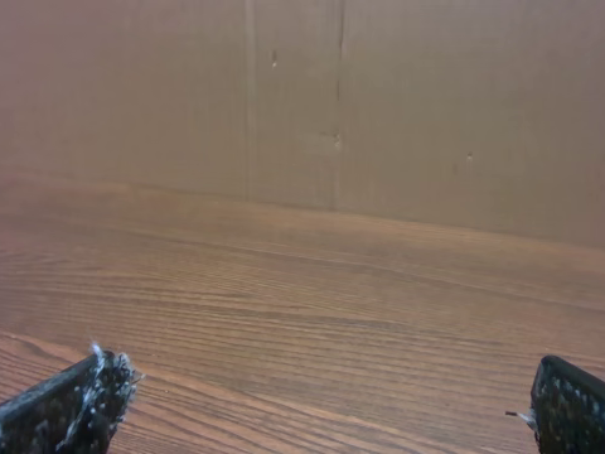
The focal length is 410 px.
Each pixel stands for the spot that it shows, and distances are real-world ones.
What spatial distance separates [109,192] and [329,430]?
60.2 centimetres

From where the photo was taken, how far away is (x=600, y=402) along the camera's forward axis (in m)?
0.069

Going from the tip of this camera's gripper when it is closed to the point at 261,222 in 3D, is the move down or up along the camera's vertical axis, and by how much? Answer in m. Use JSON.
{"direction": "up", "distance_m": 0.041}

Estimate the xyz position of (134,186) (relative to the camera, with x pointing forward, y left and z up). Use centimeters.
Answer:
(76.3, 30.1, 7.4)

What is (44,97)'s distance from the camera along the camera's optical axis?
75.9 centimetres

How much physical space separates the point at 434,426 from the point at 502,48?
453 mm

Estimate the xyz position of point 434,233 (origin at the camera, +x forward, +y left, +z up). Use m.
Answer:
(0.580, -0.192, -0.010)

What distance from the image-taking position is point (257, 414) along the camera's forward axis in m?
0.310

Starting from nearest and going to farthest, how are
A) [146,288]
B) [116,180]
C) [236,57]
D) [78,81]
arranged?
[146,288] → [236,57] → [78,81] → [116,180]

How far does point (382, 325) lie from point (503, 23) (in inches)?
15.75

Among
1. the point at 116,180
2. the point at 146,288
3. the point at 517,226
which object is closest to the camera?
the point at 146,288

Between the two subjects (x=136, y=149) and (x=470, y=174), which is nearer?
(x=470, y=174)

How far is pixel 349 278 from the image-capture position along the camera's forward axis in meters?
0.477

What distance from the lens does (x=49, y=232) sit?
1.938ft

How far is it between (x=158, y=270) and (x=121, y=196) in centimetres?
27.8

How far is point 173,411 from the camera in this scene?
12.38 inches

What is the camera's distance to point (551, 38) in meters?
0.474

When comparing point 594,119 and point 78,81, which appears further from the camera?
point 78,81

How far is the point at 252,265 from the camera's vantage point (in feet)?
1.664

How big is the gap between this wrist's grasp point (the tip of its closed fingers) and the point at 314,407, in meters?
0.242

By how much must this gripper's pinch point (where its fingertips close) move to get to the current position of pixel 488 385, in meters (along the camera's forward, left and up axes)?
(0.232, -0.147, -0.097)

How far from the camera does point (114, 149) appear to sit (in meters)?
0.754

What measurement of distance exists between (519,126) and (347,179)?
254 millimetres

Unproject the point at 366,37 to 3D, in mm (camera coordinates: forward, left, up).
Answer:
(546, -87, 257)

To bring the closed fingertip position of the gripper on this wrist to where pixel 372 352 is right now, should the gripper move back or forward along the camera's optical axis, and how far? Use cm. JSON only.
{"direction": "forward", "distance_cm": 27.1}

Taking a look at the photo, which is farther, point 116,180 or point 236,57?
point 116,180

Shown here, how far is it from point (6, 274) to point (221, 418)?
34.3 centimetres
